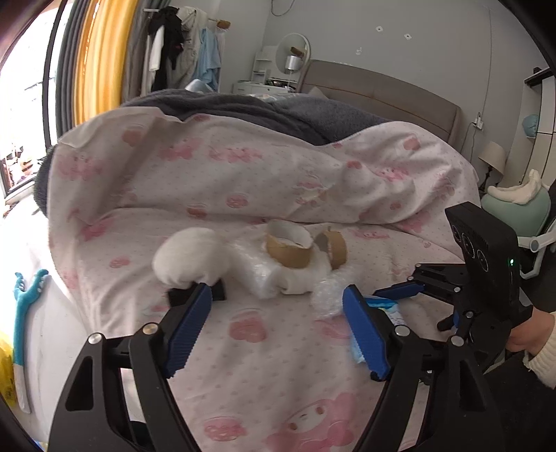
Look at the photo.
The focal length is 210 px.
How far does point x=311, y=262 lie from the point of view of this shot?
Around 7.9 inches.
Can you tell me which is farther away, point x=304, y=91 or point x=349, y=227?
Point x=304, y=91.
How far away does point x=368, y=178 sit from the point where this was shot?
Around 12.8 inches.
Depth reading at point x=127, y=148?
Around 8.7 inches.
